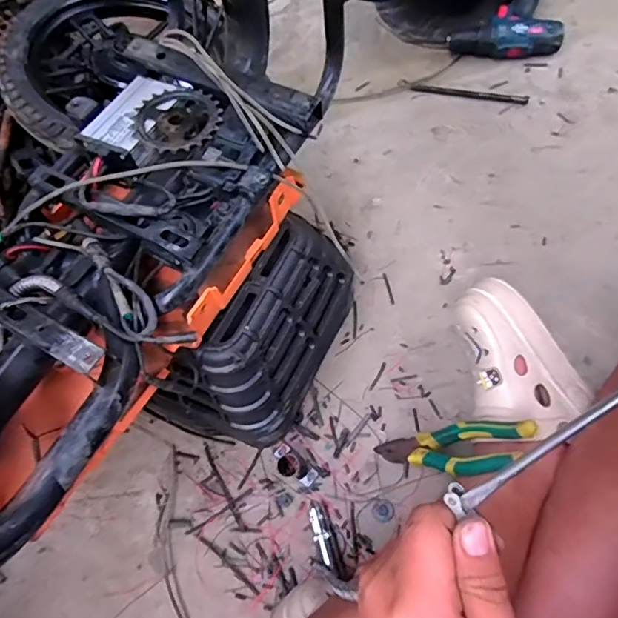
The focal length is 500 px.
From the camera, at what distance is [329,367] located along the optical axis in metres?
0.678

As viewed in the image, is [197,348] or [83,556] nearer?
[197,348]

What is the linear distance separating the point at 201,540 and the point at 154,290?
310 millimetres

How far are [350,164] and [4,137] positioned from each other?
1.847ft

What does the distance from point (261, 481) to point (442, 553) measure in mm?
436

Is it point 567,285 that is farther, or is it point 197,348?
point 567,285

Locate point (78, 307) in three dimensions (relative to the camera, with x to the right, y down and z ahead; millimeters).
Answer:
(-193, -2, 422)

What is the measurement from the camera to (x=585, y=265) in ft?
2.257

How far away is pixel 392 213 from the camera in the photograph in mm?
772

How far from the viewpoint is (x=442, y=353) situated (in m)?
0.667

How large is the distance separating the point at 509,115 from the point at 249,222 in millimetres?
538

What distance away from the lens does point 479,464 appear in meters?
0.498

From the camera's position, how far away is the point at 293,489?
61.9 cm

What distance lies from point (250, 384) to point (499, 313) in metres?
0.281

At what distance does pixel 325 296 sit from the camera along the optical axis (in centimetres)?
58.4

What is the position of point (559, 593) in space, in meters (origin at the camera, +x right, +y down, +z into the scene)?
(0.213, 0.243, 0.430)

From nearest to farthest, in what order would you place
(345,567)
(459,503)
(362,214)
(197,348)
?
(459,503) → (197,348) → (345,567) → (362,214)

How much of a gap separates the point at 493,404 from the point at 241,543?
335 mm

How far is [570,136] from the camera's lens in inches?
31.14

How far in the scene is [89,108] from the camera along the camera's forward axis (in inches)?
20.39

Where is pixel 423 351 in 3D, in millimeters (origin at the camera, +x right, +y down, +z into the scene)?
(153, 57, 674)

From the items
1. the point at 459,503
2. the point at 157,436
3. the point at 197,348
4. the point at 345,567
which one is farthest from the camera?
the point at 157,436

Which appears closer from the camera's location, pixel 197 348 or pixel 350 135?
pixel 197 348
